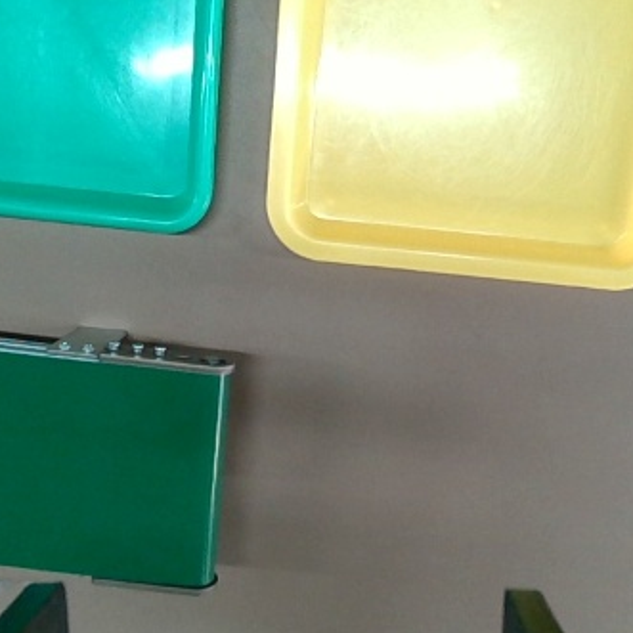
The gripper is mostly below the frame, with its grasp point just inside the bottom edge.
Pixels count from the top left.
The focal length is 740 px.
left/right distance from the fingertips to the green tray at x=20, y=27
Left 19.3 centimetres
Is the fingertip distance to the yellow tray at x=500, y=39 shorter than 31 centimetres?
No
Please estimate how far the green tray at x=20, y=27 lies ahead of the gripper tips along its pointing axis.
34.0 centimetres
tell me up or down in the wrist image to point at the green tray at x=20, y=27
Up
